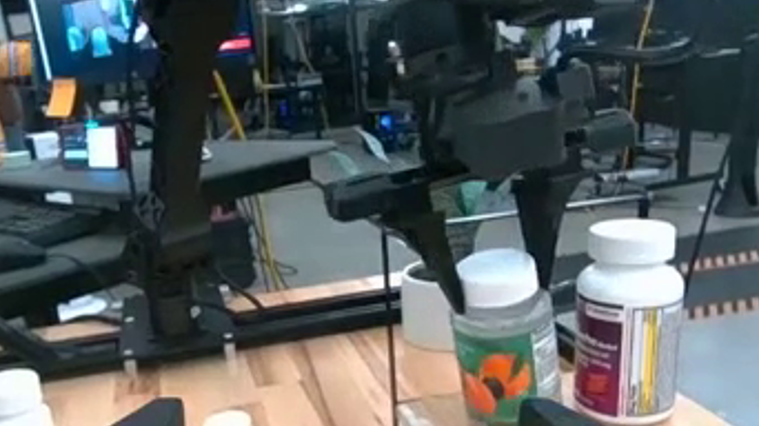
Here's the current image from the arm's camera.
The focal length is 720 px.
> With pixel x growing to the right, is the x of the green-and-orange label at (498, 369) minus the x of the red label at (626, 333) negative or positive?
Negative
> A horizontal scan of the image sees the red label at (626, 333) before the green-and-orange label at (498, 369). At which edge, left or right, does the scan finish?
Left
